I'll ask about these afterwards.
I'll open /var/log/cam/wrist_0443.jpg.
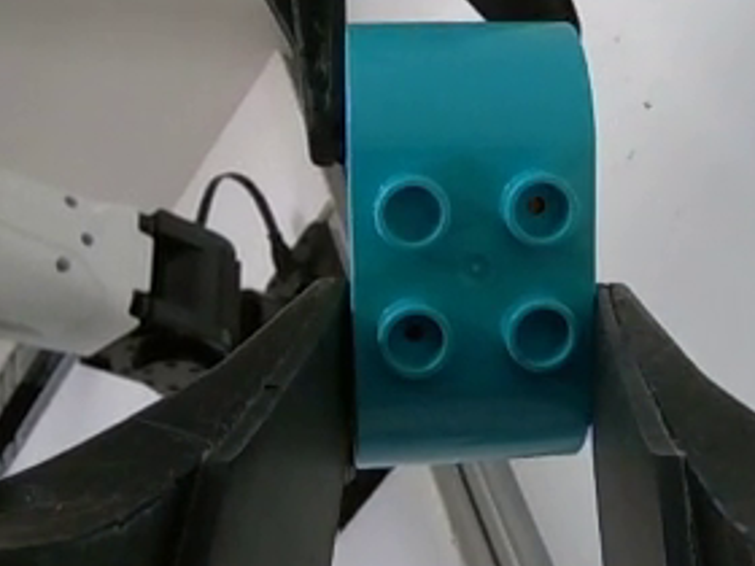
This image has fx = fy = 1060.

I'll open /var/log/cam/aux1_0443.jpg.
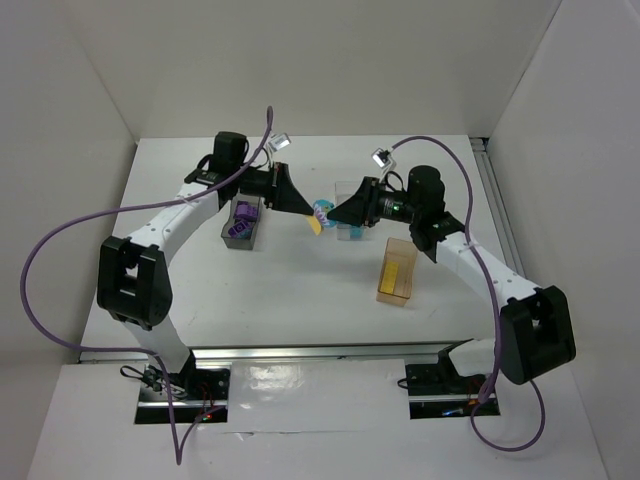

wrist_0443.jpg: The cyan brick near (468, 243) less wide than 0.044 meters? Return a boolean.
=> True
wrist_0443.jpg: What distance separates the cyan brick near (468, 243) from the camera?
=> 0.13 meters
